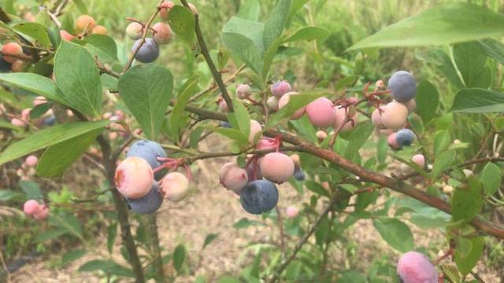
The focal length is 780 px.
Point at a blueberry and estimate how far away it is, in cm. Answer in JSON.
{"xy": [259, 196], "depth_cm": 28.8}
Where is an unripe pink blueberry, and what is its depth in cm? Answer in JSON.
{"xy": [134, 178], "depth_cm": 24.8}
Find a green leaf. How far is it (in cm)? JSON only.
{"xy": [78, 79], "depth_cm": 25.8}
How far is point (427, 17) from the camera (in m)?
0.190
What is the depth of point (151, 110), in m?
0.269
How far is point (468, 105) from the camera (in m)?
0.258
